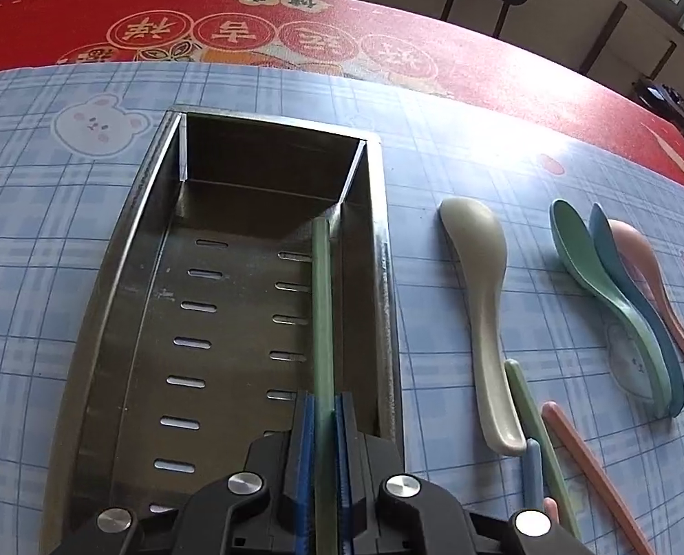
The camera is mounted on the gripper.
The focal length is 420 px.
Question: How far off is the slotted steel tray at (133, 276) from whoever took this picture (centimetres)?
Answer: 13.5

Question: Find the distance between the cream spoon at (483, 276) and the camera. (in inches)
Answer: 7.7

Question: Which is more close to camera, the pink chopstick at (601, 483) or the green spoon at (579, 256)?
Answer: pink chopstick

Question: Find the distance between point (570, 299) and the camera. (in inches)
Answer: 8.7

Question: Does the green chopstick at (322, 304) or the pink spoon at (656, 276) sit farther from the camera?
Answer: pink spoon

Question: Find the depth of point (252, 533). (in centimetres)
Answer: 6.7

